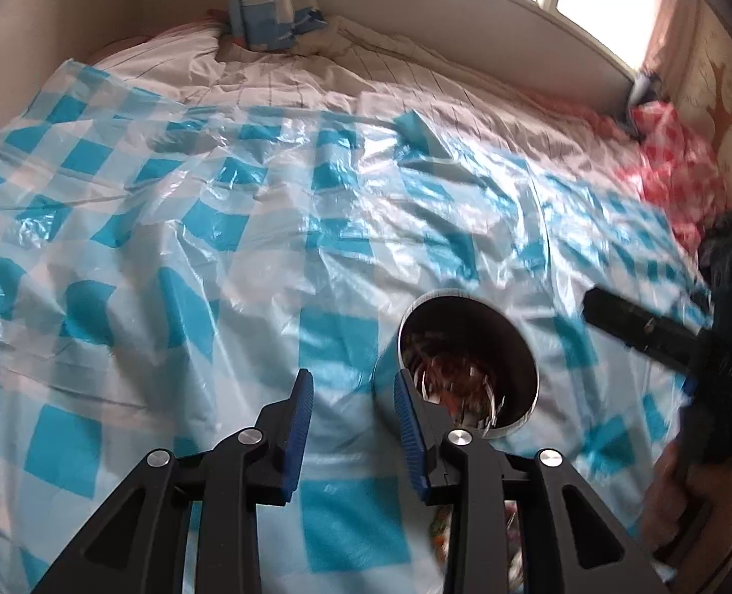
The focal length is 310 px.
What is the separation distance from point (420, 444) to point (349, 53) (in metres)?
0.956

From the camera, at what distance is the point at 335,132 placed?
40.9cm

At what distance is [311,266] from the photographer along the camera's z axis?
227 millimetres

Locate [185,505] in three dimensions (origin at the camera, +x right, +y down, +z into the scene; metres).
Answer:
(-0.047, 0.056, 0.058)

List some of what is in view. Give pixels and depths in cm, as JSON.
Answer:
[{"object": "crinkled plastic sheet", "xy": [191, 254], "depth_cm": 20.0}, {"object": "bed", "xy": [403, 78], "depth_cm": 63.7}]

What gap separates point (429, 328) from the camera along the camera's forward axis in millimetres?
205

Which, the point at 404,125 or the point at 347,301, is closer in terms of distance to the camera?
the point at 347,301

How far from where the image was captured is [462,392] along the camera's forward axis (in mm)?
190

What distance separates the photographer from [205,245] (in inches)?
8.48

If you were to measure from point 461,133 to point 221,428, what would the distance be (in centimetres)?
57.9

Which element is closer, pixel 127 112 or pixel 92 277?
pixel 92 277

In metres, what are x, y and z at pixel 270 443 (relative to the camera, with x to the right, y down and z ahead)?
(-0.026, 0.041, 0.077)

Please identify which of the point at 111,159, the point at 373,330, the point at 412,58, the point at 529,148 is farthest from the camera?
the point at 412,58

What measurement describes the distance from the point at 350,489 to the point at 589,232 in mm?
433

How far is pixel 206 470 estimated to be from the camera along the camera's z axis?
64 mm

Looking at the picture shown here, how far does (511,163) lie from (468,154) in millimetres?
89

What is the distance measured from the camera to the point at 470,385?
0.194m

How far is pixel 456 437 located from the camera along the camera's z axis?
77 millimetres
